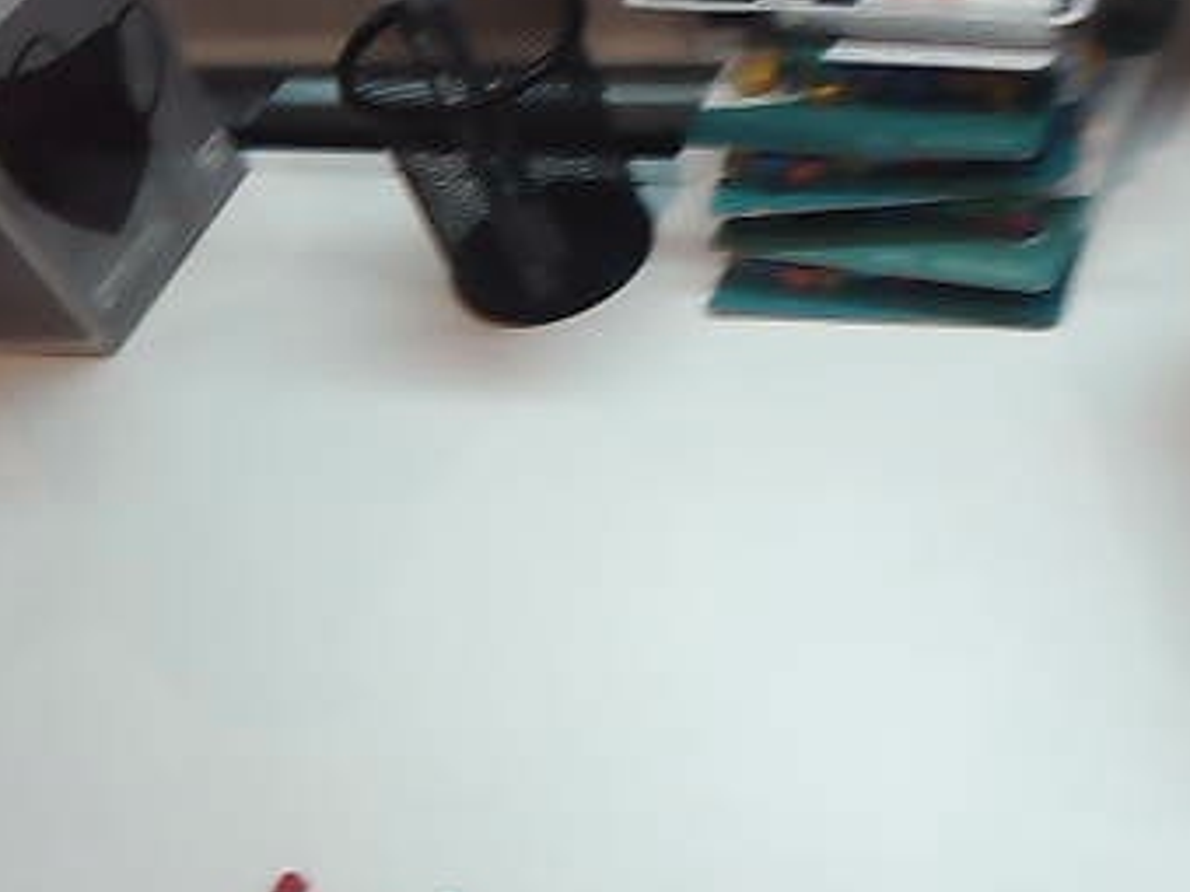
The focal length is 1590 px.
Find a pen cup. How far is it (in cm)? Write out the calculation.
Location: (484, 92)
Edges: (443, 4), (581, 310)
Apparent span = √((581 − 443)² + (310 − 4)²) = 336 px
Actual span ≈ 11.9 cm
Depth = focal length × actual span ÷ apparent span = 1590 × 11.9 ÷ 336 = 56.3 cm
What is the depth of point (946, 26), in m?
0.54
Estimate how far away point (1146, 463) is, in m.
0.48
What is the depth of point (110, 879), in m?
0.48
